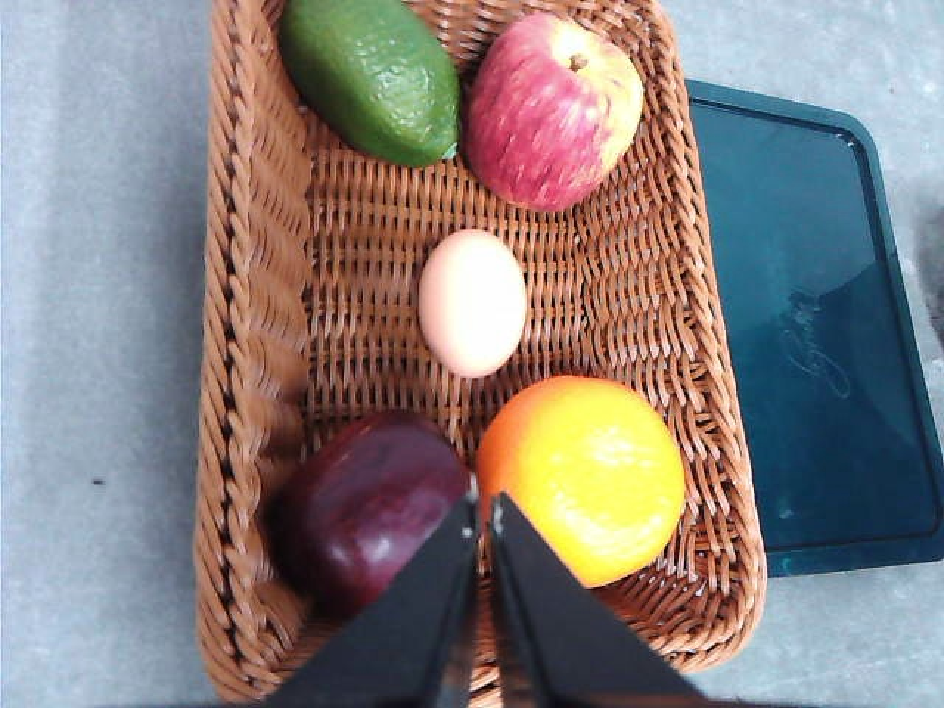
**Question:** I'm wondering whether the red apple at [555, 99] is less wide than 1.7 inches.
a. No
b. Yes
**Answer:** a.

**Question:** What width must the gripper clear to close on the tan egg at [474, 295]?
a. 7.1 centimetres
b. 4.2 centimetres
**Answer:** b.

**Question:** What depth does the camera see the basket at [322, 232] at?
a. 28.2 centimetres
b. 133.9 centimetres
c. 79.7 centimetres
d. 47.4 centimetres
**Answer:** a.

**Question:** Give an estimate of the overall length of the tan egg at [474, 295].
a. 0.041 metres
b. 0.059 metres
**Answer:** b.

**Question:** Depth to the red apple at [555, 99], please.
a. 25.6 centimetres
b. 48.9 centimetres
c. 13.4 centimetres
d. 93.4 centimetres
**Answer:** a.

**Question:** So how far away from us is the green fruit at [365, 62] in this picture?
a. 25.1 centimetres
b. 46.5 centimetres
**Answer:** a.

